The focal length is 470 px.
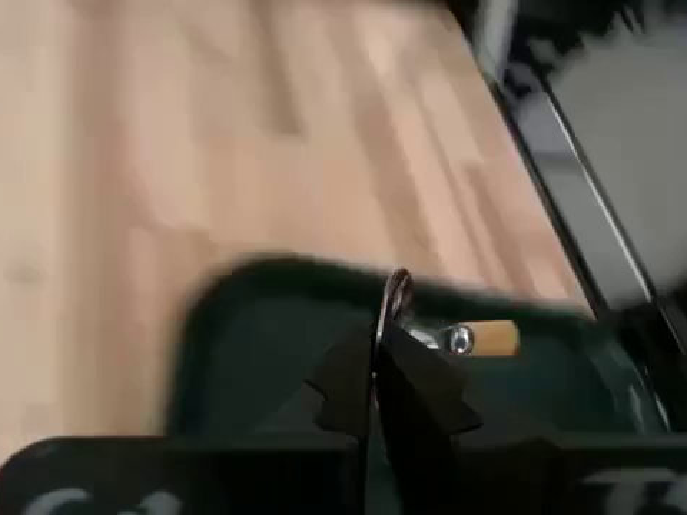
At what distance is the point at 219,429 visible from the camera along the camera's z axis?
0.252 meters

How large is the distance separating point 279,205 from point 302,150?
0.195 feet

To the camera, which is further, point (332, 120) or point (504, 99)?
point (504, 99)

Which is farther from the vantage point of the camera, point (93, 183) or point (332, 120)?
point (332, 120)

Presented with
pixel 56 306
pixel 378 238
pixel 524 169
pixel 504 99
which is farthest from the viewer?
pixel 504 99

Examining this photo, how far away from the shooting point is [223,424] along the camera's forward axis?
254mm

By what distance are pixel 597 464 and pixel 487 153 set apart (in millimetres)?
461

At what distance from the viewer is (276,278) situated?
29.7cm

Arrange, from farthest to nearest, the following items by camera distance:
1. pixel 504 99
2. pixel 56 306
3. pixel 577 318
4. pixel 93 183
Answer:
1. pixel 504 99
2. pixel 577 318
3. pixel 93 183
4. pixel 56 306

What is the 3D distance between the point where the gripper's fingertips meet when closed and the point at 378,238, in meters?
0.256

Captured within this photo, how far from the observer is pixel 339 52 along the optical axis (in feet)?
1.486

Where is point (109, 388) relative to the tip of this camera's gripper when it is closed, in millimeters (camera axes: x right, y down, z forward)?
(-132, 50, 134)

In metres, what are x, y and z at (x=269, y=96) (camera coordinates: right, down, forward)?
(-0.062, -0.135, 0.389)

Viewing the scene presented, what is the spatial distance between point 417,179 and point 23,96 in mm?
302

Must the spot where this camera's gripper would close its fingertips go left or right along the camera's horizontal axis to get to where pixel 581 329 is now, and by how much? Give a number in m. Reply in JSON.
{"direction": "right", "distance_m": 0.191}

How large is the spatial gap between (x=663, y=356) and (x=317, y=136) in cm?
32.9

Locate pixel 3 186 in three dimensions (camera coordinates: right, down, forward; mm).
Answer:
(-205, -43, 271)

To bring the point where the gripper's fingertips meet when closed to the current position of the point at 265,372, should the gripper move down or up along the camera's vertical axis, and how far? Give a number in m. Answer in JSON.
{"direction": "down", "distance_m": 0.049}

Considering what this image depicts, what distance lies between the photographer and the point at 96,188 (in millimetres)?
293

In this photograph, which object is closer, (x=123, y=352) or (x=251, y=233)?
(x=123, y=352)

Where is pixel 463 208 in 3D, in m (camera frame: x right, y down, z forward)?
(0.105, -0.044, 0.415)

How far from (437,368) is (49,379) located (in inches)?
9.22

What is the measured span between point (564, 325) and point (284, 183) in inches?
10.05

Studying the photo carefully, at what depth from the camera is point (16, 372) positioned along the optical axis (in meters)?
0.230

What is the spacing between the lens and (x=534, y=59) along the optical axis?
2.109 ft

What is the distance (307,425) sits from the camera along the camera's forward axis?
0.060m

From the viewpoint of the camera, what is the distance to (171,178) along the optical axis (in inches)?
12.49
